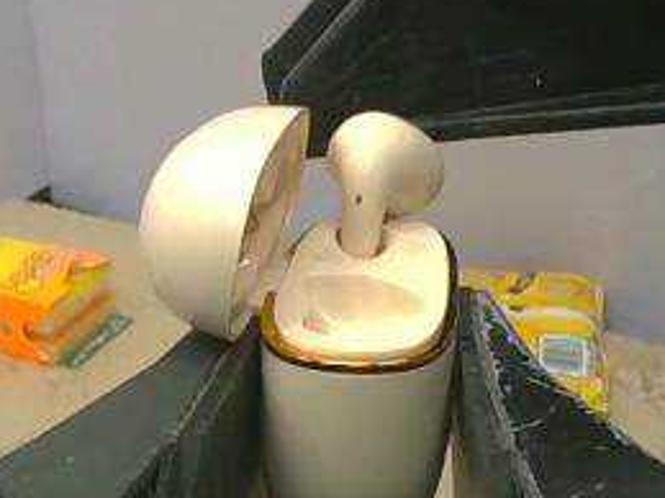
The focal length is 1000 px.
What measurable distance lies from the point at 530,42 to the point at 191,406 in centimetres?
8.4

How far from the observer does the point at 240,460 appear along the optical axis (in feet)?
0.345

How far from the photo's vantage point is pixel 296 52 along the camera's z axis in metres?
0.204

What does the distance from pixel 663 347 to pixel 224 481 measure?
653mm

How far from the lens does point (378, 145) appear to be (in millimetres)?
136

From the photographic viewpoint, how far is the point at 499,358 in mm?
115

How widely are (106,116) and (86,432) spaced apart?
2.817ft

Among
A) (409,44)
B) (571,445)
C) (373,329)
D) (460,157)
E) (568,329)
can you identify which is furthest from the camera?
(460,157)

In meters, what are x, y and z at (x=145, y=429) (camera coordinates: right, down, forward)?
(-0.017, 0.016, 0.096)

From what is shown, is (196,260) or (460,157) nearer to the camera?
(196,260)

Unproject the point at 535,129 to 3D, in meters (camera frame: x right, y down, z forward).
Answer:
(0.032, -0.019, 0.156)

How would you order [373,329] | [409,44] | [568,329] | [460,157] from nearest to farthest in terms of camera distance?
1. [373,329]
2. [409,44]
3. [568,329]
4. [460,157]

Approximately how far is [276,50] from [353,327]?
10.6cm

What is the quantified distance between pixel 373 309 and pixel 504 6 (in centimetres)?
6.1

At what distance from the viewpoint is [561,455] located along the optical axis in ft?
0.289

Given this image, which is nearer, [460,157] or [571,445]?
[571,445]

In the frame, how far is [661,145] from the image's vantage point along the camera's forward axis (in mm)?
695

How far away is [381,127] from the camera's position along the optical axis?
137 millimetres

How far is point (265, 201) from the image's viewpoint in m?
0.116

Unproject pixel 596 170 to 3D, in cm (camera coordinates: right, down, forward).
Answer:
(19.6, -5.8, 72.5)

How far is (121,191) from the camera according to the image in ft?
3.128

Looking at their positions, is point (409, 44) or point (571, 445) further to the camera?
point (409, 44)

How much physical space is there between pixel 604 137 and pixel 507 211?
102 mm
